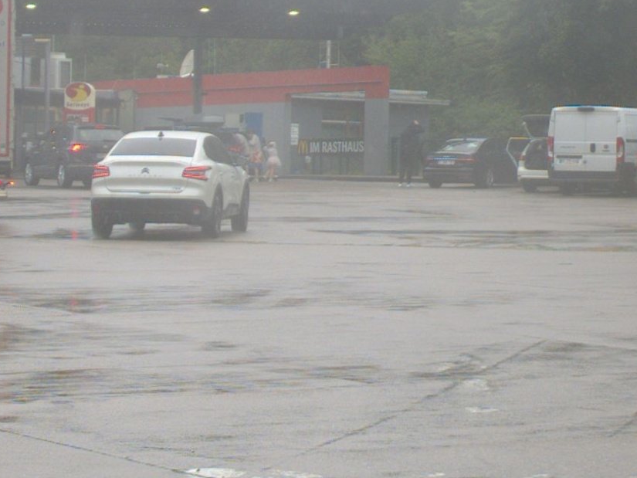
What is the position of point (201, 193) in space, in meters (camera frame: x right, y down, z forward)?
(-1.60, -0.62, 36.01)

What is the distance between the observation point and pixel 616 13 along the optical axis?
7440cm

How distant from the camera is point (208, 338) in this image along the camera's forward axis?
36.1 metres

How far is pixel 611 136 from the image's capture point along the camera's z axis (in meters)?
64.0

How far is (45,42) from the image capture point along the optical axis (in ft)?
140

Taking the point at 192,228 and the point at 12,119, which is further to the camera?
the point at 12,119

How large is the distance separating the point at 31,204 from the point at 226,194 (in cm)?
726

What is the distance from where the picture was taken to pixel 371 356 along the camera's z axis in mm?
17615

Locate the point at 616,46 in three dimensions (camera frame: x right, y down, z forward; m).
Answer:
(8.60, -5.52, 76.17)

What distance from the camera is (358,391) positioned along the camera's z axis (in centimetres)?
1500

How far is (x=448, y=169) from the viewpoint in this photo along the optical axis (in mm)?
71952

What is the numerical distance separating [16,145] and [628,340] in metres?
25.0

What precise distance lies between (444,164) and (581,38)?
6.04 metres

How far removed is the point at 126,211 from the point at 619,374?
20.5 m

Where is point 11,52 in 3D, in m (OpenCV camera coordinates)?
(-4.95, -2.99, 42.64)

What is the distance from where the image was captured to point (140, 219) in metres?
36.2

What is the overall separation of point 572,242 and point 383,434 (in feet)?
72.9

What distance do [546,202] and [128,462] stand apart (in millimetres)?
56494

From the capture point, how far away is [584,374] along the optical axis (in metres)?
16.2
